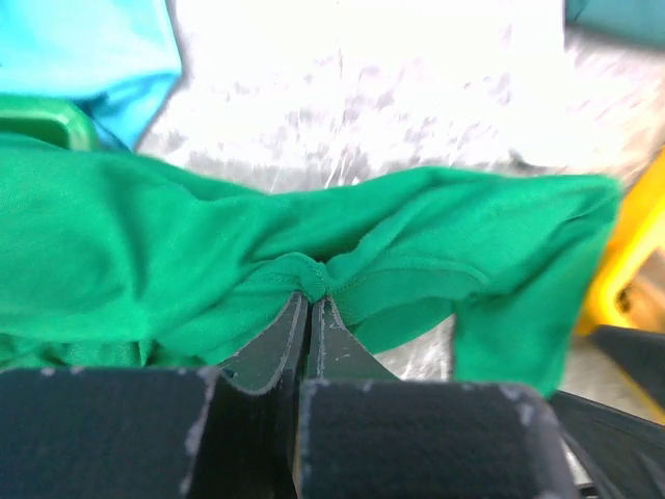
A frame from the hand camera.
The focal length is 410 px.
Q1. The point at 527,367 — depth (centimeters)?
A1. 30 centimeters

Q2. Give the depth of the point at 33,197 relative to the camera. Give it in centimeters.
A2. 16 centimeters

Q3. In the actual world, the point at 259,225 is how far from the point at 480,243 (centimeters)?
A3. 13 centimeters

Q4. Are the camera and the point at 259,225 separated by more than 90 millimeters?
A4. yes

